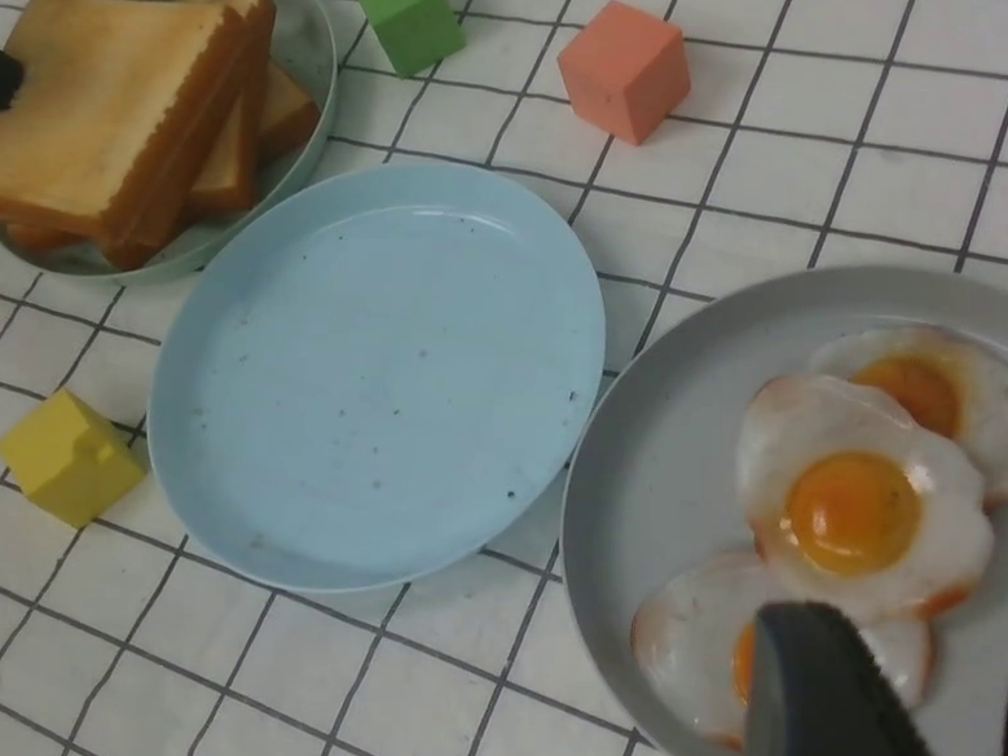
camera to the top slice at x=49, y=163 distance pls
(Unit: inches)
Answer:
18.9 inches.
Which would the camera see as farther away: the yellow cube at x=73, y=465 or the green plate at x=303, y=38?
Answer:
The green plate.
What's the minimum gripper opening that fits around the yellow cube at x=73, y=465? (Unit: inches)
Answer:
1.6 inches.
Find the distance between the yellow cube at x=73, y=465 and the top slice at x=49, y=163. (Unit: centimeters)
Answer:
12.6 centimeters.
